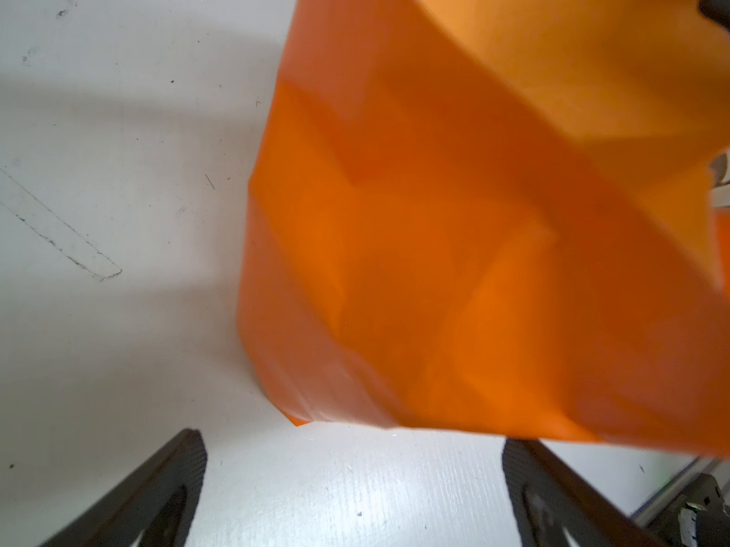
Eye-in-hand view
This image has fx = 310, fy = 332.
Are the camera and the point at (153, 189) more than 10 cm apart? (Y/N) Y.
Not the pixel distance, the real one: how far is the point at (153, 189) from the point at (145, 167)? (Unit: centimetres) I get 1.6 cm.
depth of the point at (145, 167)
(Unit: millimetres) 195 mm from the camera.
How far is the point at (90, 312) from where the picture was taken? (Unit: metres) Approximately 0.162 m.
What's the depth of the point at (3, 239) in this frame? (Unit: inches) Approximately 6.1 in.
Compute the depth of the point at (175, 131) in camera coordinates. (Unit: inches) I'd estimate 8.3 in.
